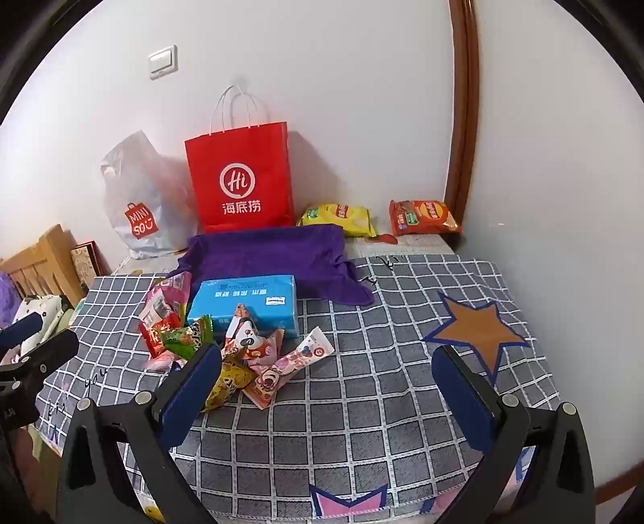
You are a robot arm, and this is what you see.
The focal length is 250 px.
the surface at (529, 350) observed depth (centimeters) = 29
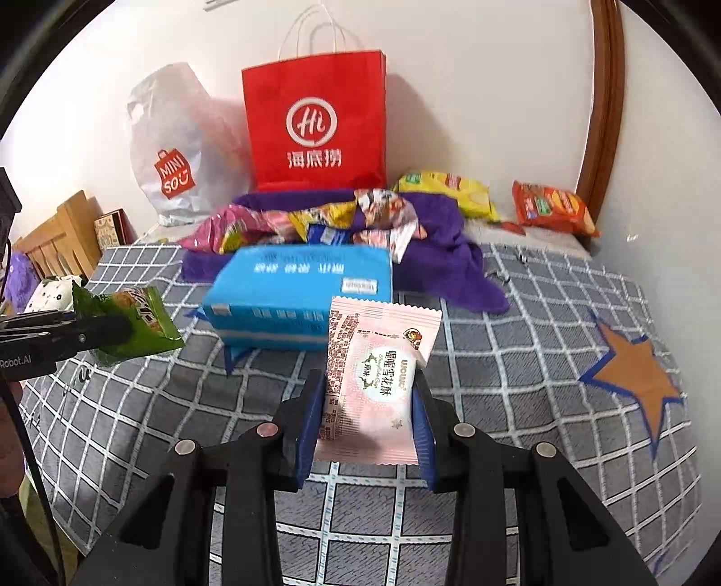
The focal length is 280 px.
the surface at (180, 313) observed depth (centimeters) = 27
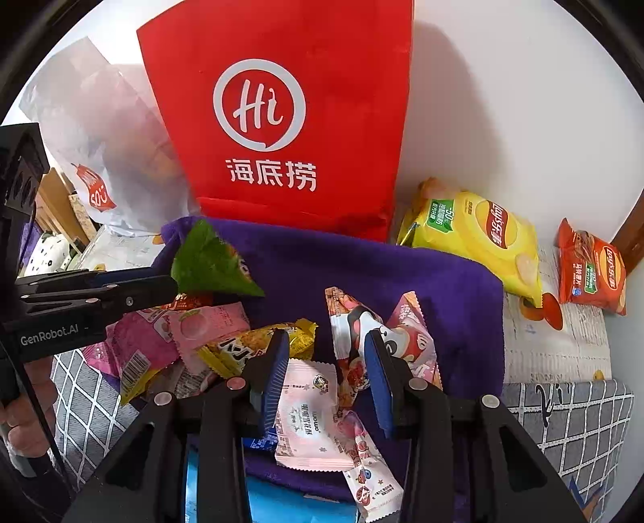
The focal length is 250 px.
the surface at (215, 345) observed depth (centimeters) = 16
